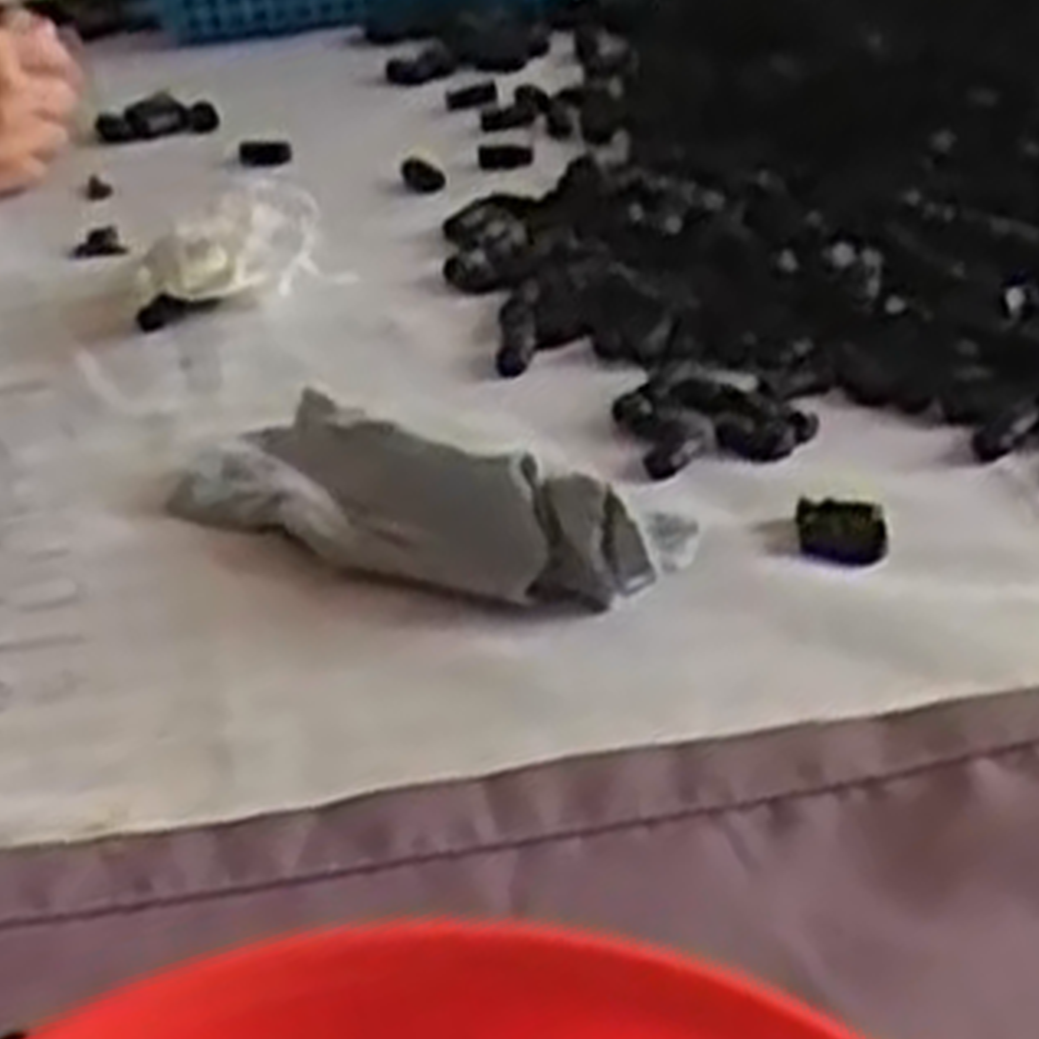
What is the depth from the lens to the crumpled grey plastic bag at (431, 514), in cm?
68.6
